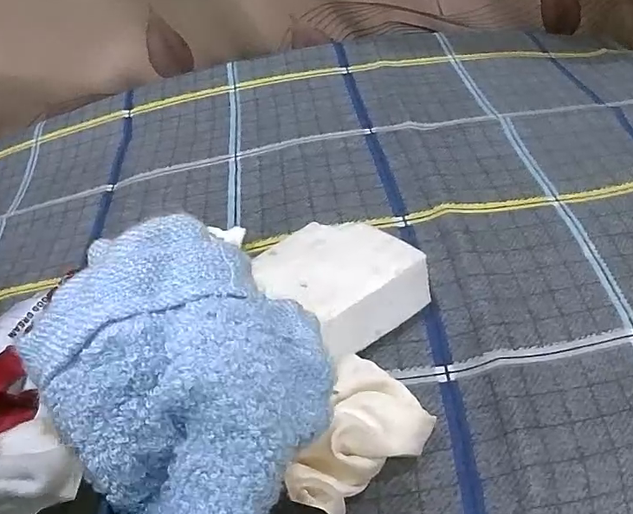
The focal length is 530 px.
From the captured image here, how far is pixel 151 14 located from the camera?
0.459 meters

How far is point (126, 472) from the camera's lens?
9.1cm

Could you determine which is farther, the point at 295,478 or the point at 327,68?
the point at 327,68

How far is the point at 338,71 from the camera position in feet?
1.555

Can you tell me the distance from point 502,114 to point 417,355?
24.1 cm

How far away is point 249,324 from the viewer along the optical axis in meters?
0.112

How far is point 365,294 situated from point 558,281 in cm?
11.4

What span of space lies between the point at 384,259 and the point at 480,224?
0.298 ft

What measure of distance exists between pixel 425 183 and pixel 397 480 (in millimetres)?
201

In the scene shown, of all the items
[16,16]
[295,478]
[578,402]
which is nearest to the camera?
[295,478]

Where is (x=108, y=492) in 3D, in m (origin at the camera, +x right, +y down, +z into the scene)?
(-0.039, 0.045, 0.089)

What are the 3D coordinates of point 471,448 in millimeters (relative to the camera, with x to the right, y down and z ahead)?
(66, 74, 201)

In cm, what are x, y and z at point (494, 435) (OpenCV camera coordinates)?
(7.7, 6.9, 20.4)

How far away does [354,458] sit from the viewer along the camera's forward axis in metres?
0.180

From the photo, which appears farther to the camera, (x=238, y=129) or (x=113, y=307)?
(x=238, y=129)

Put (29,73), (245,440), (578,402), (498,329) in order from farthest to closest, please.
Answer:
(29,73) > (498,329) > (578,402) > (245,440)

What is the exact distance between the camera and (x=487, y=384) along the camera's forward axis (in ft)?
0.735

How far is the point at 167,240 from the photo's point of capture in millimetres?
115

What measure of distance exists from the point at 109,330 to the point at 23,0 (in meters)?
0.481

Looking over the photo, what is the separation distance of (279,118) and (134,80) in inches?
7.23

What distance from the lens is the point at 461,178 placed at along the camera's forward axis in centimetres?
33.9

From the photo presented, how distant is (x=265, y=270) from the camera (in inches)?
10.20

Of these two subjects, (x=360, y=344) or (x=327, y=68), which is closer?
(x=360, y=344)
